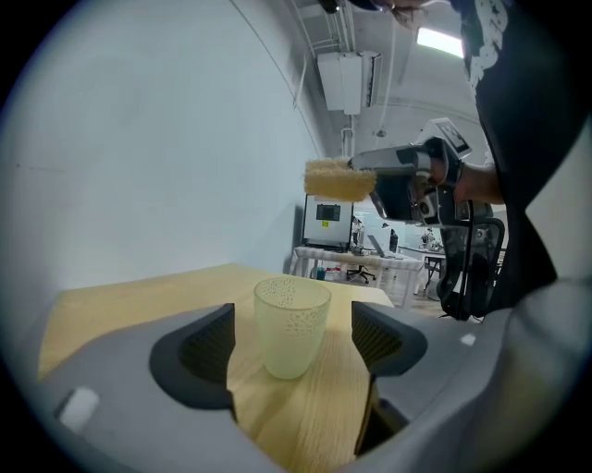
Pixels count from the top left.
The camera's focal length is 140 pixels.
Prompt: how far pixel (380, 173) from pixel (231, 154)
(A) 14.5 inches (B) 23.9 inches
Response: B

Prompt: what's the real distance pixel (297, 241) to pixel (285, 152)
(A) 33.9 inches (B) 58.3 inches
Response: A

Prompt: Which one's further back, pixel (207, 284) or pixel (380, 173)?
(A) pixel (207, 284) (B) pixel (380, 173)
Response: A

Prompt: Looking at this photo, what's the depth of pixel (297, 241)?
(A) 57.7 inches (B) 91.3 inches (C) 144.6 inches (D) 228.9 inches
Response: A

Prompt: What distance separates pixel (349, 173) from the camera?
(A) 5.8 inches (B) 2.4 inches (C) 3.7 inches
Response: A

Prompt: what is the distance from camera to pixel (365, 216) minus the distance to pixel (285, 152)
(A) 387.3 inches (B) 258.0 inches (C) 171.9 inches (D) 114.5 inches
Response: C

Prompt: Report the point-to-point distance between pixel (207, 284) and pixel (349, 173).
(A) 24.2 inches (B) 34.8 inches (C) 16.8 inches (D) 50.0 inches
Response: C

